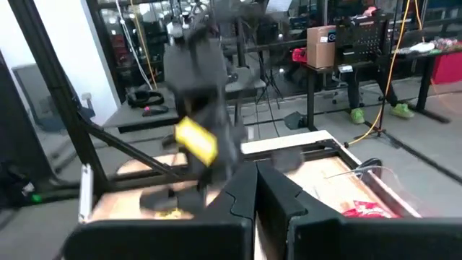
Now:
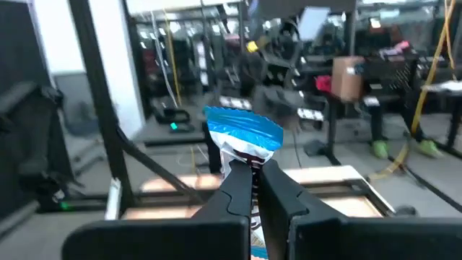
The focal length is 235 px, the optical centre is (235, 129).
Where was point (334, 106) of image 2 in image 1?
[311, 77]
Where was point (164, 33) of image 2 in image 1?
[133, 16]
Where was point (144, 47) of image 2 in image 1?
[113, 33]
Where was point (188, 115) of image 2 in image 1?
[162, 97]
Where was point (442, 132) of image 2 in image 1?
[415, 95]
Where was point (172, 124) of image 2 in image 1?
[146, 107]
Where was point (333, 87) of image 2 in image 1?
[309, 57]
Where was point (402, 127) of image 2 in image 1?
[377, 93]
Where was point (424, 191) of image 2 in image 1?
[398, 150]
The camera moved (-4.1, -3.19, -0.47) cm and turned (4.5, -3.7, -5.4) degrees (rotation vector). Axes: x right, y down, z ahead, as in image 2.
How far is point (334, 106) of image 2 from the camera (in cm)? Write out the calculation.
Match in image 1: (311, 77)
Lens distortion: small
Corrected for the turn = (311, 77) rotated by (-4.5, 3.7, 5.4) degrees = (331, 103)
Parallax in x = 331 - 334 = -3 px, too small to triangulate
Depth ≈ 249.4 cm
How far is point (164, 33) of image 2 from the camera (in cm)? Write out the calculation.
Match in image 1: (133, 16)
Lens distortion: small
Corrected for the turn = (133, 16) rotated by (-4.5, 3.7, 5.4) degrees = (163, 32)
Parallax in x = 163 - 164 = -1 px, too small to triangulate
Depth ≈ 337.9 cm
